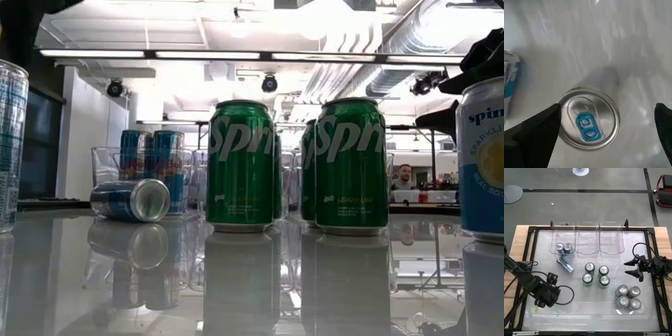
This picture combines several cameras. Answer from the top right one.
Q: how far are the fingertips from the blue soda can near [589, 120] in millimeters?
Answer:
26mm.
